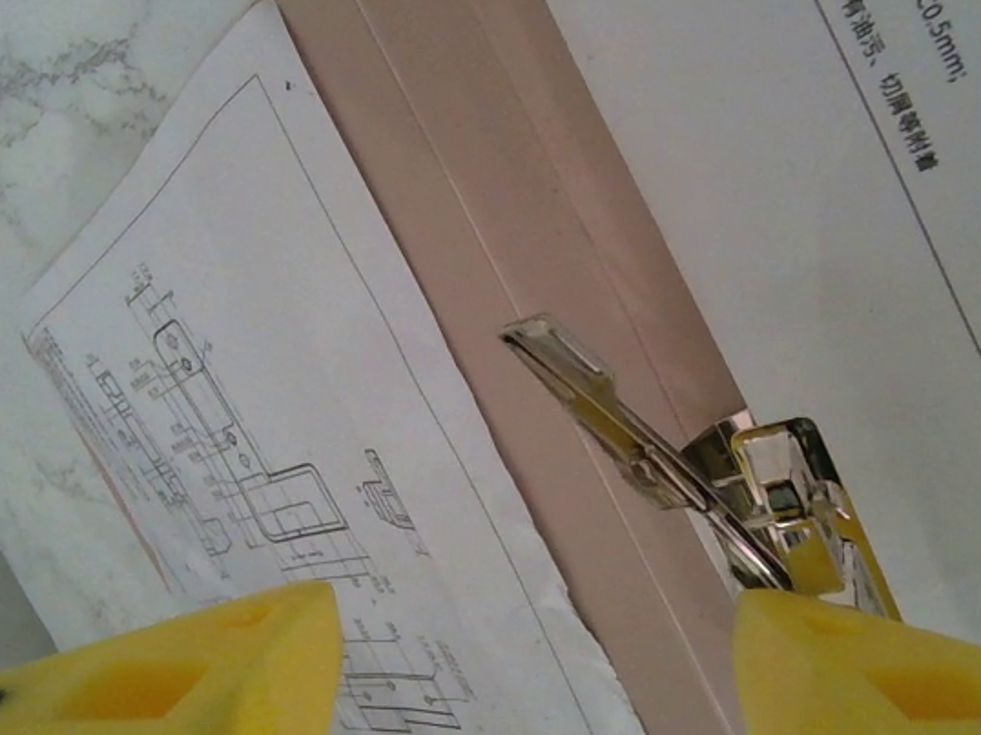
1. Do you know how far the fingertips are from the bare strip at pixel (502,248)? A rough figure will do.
6 cm.
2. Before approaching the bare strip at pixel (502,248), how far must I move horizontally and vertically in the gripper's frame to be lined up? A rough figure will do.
Left by 1 cm and up by 3 cm.
